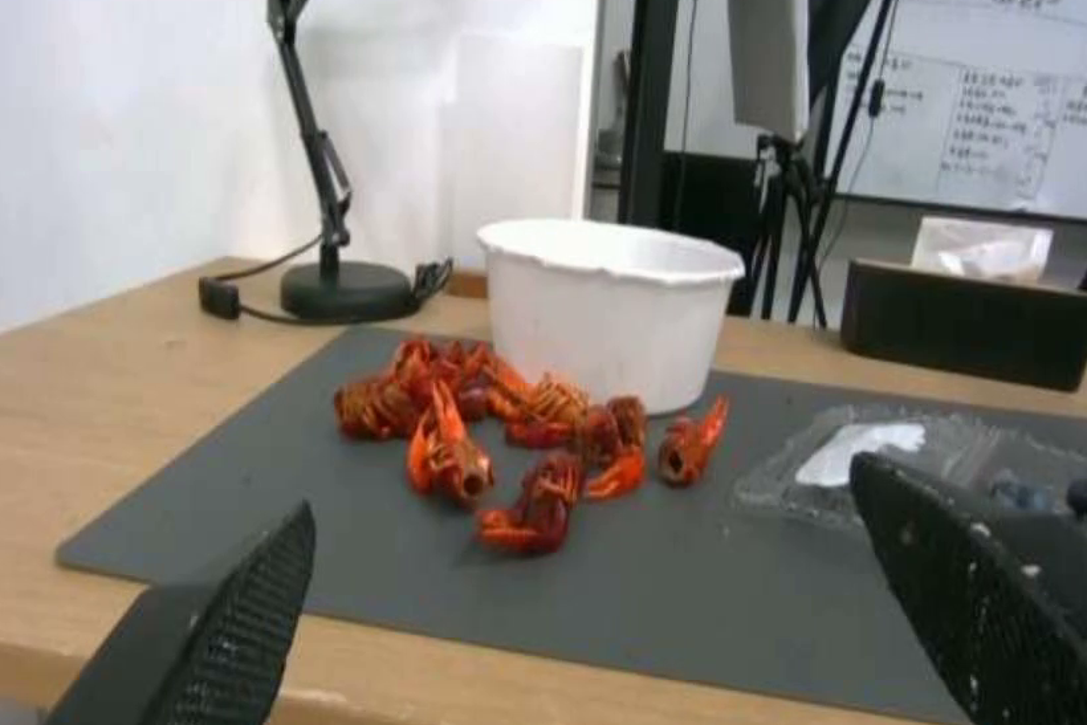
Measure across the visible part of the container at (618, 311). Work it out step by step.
Physical size ≈ 18.4 cm
Edges: (488, 279), (717, 336)
Size in pixels = sqrt((717 - 488)^2 + (336 - 279)^2) = 236 px
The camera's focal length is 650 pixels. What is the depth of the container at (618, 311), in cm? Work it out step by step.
Distance = focal length * physical size / size in pixels = 650 * 18.4 / 236 = 50.7 cm
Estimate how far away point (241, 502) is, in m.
0.361
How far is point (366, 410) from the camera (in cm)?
42.7
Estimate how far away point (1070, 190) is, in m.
2.279
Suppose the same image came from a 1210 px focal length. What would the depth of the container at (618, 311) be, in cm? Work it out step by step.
Distance = focal length * physical size / size in pixels = 1210 * 18.4 / 236 = 94.3 cm
